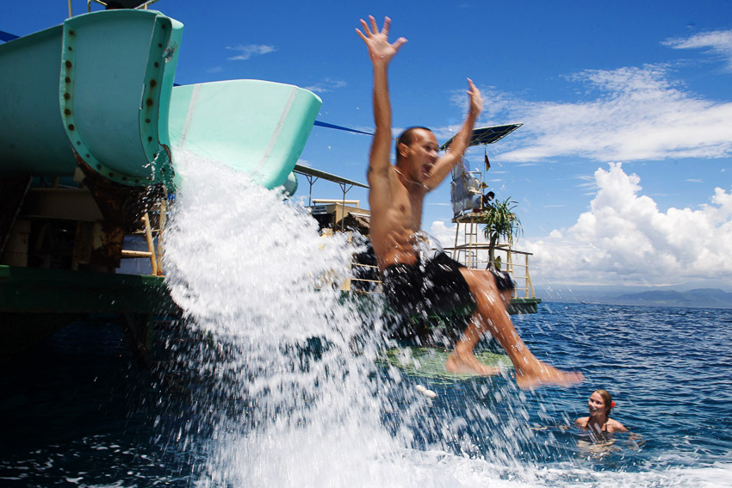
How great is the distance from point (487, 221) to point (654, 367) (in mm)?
7000

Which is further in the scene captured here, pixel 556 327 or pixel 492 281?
pixel 556 327

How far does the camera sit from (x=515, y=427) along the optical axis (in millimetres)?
8100

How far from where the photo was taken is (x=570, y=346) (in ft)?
73.6

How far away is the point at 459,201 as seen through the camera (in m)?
8.20

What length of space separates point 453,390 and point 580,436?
3.29 metres

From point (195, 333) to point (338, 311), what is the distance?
436cm

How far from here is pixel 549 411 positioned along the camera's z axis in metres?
9.47

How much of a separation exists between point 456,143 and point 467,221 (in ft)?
48.4

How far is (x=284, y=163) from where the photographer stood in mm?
6404

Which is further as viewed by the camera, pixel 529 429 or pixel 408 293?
pixel 529 429

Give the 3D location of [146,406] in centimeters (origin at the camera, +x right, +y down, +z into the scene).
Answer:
(-317, 236, 761)

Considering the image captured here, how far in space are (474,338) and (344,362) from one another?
27.8 ft

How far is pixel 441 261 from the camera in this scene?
3878 mm

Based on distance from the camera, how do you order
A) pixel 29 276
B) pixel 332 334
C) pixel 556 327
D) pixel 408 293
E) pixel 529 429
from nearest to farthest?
pixel 408 293, pixel 29 276, pixel 332 334, pixel 529 429, pixel 556 327

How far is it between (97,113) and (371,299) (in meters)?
7.44

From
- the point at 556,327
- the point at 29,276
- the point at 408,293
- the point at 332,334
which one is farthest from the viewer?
the point at 556,327

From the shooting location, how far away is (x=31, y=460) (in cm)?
516

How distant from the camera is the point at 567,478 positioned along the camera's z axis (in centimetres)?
565

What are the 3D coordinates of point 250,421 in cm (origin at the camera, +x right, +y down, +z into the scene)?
(-162, 249, 735)

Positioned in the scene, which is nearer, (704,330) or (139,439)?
(139,439)

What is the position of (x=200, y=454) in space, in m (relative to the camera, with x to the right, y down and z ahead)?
(-1.80, 2.30, 5.69)

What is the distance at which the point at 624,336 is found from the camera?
3089 centimetres
